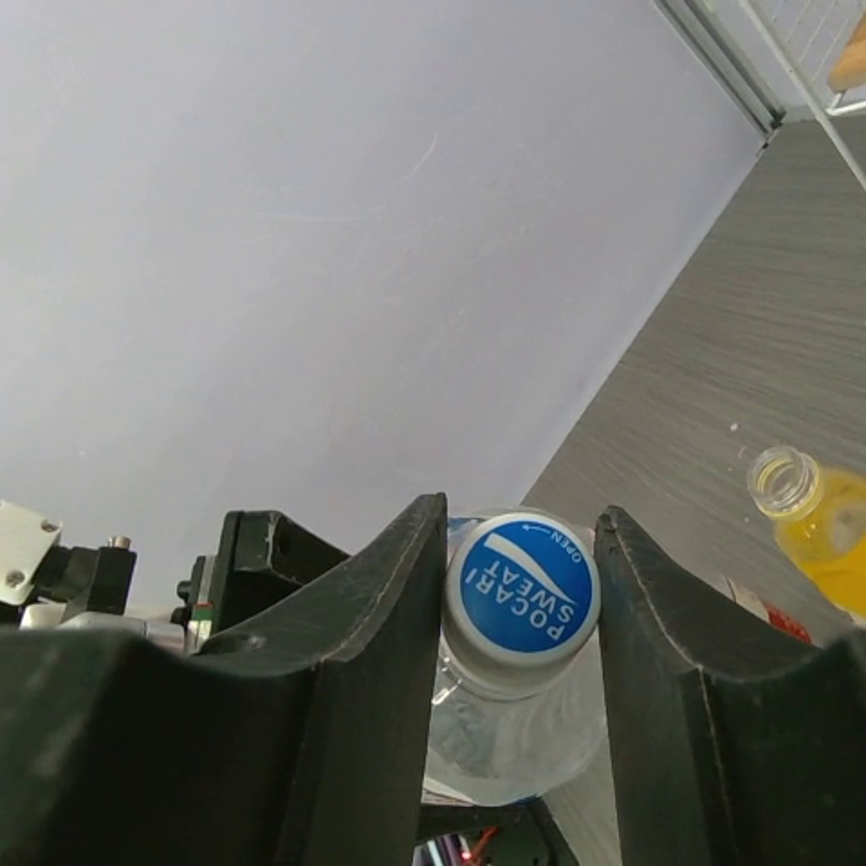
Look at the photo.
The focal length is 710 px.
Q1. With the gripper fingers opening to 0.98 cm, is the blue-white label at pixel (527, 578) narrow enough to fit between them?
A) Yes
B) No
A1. B)

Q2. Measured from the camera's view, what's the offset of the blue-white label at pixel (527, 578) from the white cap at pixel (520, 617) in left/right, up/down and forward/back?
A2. 0.1 cm right, 0.6 cm up and 0.3 cm forward

